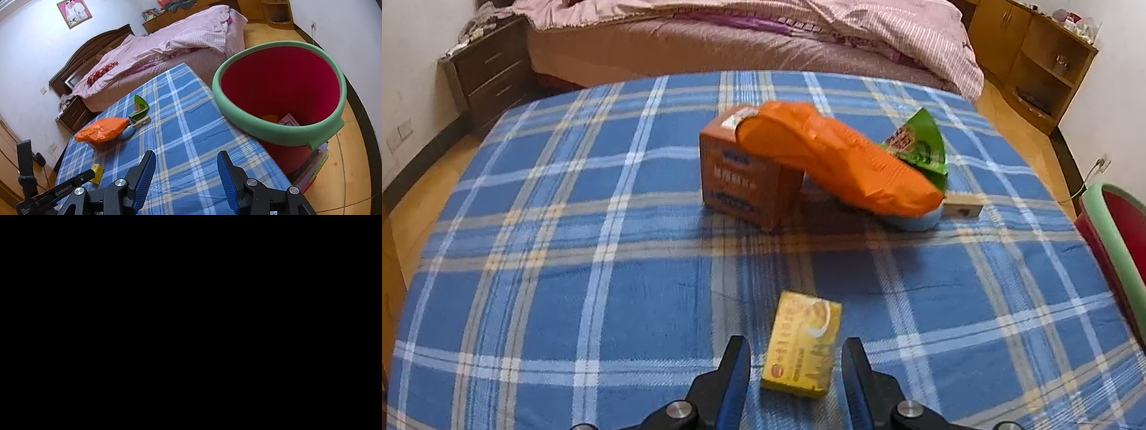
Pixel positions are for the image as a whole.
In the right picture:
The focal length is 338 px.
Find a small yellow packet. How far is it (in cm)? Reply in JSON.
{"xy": [803, 352], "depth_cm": 12.6}
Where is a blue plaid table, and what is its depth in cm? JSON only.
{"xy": [558, 254], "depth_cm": 15.3}
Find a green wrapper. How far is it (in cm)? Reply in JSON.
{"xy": [919, 144], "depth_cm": 24.5}
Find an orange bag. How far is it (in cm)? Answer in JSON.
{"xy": [838, 160], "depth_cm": 13.2}
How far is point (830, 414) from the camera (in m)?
0.129
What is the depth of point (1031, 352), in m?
0.155
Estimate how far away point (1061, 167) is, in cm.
154.1
